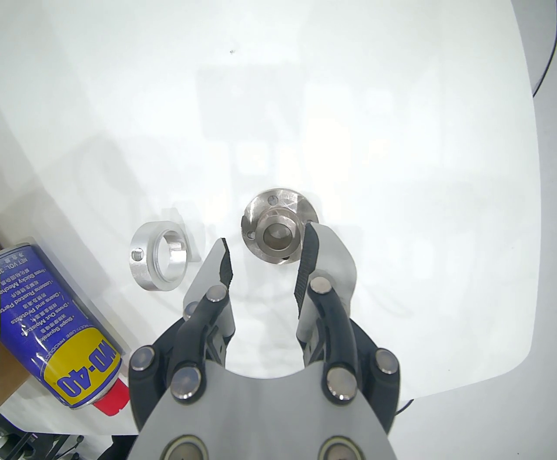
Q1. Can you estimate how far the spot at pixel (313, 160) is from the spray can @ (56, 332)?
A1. 25.2 centimetres

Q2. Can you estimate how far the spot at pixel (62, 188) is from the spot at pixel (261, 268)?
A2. 17.5 centimetres

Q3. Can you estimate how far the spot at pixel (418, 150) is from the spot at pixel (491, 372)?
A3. 24.3 centimetres

